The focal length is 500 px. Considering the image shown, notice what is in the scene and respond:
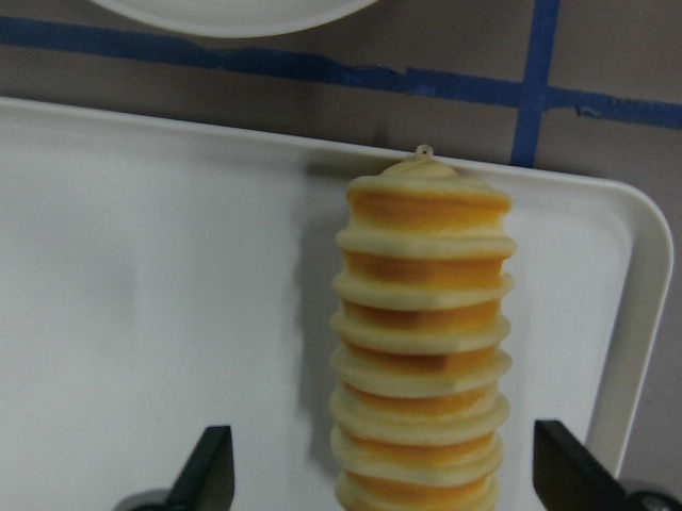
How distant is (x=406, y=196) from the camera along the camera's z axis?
157mm

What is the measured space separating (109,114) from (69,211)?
4.3 cm

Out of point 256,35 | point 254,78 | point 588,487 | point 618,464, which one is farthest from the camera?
point 618,464

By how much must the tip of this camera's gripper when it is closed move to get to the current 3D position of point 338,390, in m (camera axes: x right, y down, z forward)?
(-0.014, -0.006, 0.029)

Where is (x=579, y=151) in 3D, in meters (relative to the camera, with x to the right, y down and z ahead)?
(0.095, -0.042, 0.200)

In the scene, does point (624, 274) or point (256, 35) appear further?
point (624, 274)

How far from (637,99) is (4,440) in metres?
0.298

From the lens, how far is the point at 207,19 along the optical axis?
169mm

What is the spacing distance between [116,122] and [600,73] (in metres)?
0.186

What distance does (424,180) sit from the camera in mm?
158

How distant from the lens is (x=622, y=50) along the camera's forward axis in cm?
19.3

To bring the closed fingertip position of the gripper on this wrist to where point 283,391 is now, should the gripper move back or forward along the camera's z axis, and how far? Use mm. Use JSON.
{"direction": "forward", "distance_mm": 52}

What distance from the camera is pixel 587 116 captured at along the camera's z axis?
19.7 cm

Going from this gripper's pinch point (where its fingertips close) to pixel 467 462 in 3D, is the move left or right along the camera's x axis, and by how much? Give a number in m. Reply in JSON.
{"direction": "right", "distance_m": 0.031}

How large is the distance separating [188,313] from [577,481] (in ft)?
0.493

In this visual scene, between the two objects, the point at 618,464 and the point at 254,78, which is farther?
the point at 618,464

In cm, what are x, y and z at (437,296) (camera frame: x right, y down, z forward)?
(3.0, 1.3, 15.8)

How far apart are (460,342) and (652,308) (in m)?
0.097

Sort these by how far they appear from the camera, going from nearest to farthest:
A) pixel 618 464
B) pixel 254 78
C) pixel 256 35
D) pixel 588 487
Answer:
pixel 588 487 → pixel 256 35 → pixel 254 78 → pixel 618 464

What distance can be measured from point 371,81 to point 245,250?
83 millimetres

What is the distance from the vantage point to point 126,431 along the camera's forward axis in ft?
0.696

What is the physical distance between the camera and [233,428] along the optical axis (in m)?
0.214

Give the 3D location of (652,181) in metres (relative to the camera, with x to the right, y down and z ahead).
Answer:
(0.127, -0.031, 0.203)

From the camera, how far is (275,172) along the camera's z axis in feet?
0.637

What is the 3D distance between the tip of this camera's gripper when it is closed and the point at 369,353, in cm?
2.7

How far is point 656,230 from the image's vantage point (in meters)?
0.196
